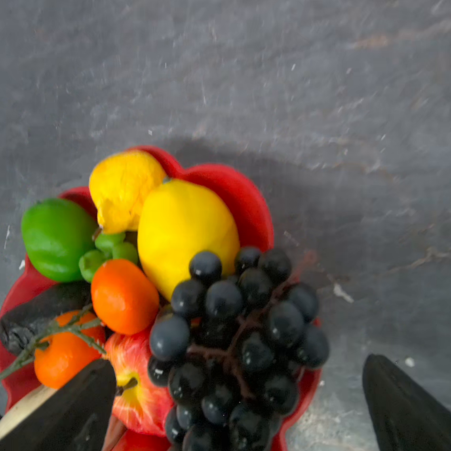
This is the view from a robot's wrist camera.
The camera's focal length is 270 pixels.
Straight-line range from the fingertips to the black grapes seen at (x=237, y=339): 3 cm.
